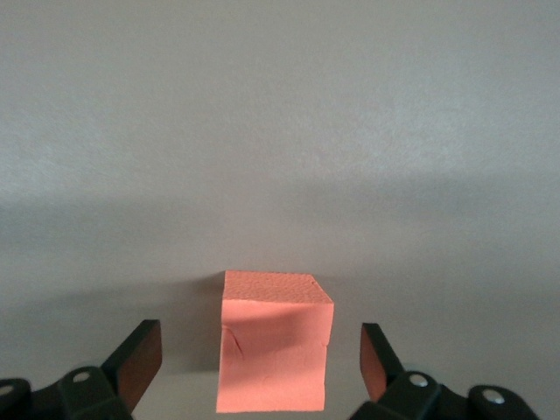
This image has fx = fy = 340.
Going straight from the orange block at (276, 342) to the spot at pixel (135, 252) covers 11.0 cm.
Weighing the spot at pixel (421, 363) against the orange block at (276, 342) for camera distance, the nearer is the orange block at (276, 342).
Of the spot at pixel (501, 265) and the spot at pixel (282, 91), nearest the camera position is the spot at pixel (282, 91).
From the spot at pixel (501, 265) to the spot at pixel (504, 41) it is 16.1 cm.
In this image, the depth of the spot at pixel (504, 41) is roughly 23.6 cm.
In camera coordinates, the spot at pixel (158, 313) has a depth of 22.3 cm.
